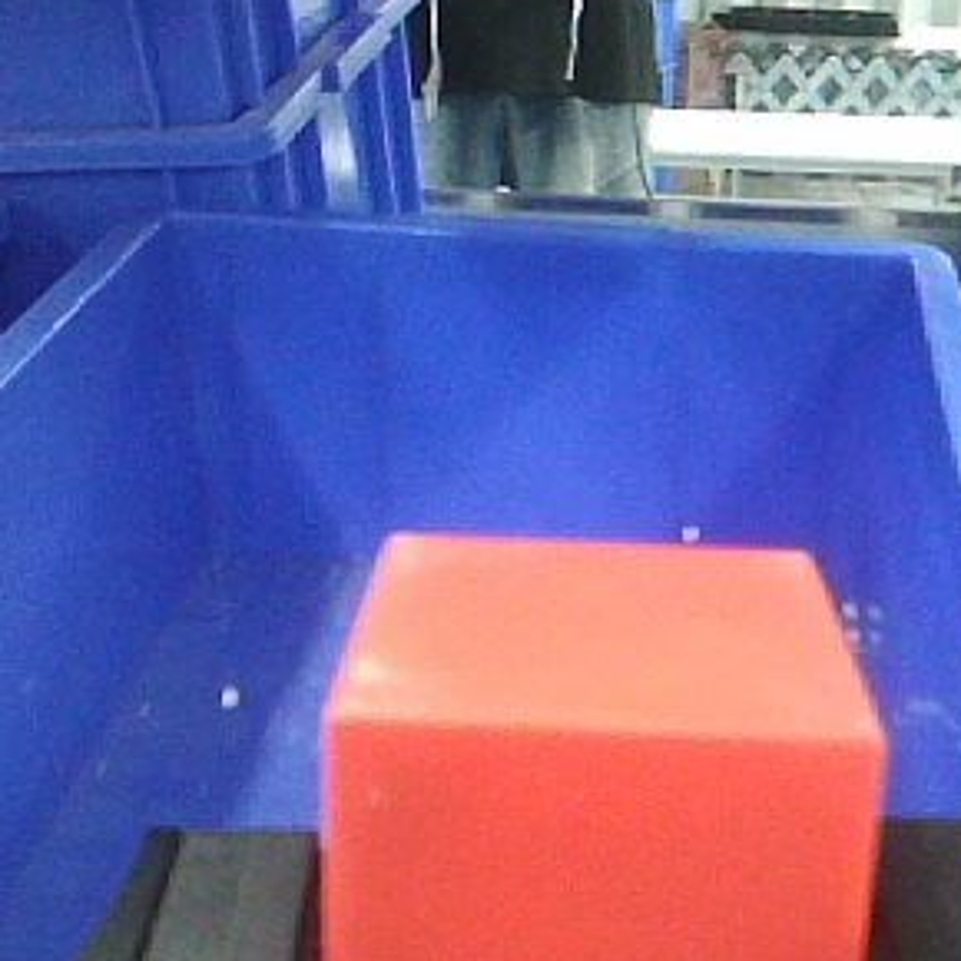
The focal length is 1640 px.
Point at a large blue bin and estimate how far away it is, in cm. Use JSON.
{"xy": [48, 637], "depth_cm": 59.6}
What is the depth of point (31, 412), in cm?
57.8
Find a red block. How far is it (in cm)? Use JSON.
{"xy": [608, 753], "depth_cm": 9.9}
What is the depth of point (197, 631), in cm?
72.0
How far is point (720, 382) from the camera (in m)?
0.72
